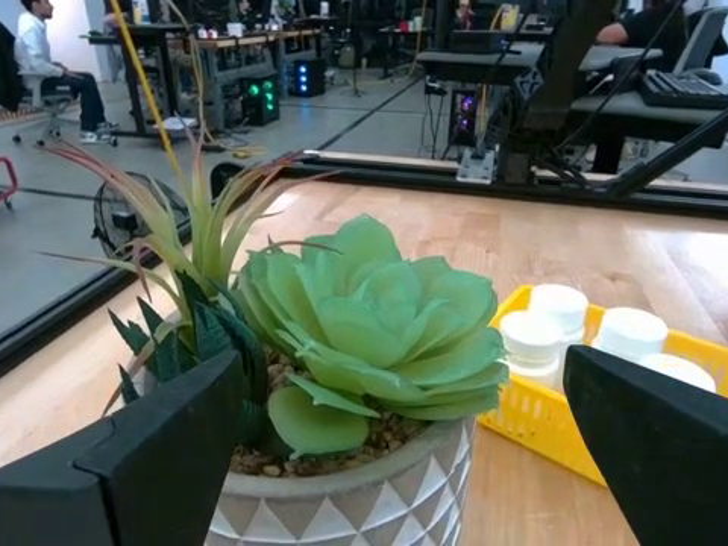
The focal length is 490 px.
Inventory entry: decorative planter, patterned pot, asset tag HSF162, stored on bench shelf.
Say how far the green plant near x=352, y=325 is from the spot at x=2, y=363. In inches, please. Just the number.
14.1
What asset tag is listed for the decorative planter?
HSF162
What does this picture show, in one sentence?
It shows a potted arrangement of succulent-like plants between two dark gripper fingers on a wooden table, with a busy workspace behind.
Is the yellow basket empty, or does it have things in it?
It has things in it
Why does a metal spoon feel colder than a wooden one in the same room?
Metal conducts heat away from your hand faster than wood does.
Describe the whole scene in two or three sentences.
A pot with a white triangle pattern holds several succulent-like plants on a light wooden tabletop, with dark gripper fingers on either side. Next to it is a yellow basket holding white containers. Behind the table is a workshop-like room with desks, computers, a fan and people sitting down.
